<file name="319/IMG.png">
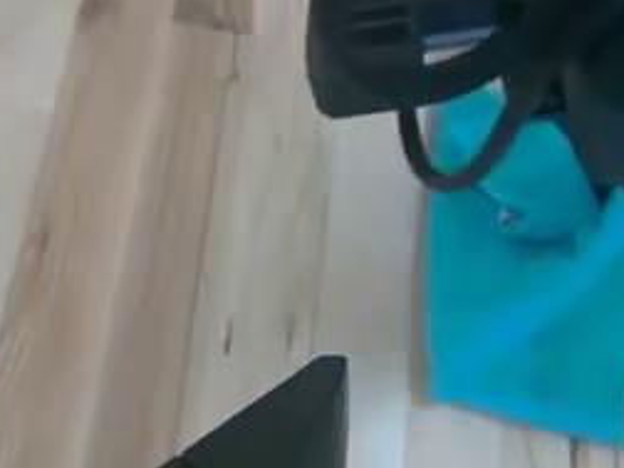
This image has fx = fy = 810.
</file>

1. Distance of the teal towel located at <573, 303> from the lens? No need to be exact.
375 mm
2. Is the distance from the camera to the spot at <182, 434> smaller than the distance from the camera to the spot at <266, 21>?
yes
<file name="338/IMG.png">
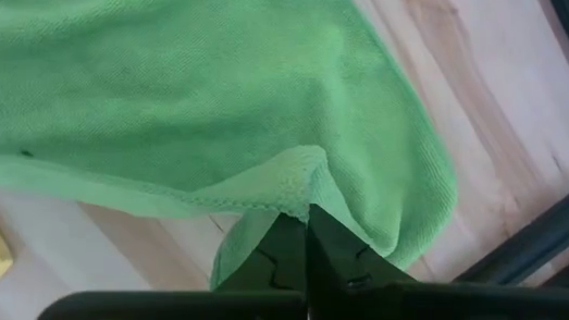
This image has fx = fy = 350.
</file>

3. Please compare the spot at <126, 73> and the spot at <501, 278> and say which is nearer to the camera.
the spot at <126, 73>
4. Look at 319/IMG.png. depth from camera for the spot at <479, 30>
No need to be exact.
213 mm
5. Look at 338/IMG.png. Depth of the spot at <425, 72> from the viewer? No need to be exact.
262 mm
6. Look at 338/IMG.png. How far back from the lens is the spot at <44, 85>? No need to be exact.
209 mm
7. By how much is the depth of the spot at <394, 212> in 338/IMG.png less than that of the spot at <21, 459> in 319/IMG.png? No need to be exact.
72 mm
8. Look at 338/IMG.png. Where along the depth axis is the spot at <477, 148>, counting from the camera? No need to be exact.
280 mm
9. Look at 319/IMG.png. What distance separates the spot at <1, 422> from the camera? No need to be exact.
337 mm
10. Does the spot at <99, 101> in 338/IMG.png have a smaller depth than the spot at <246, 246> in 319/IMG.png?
yes
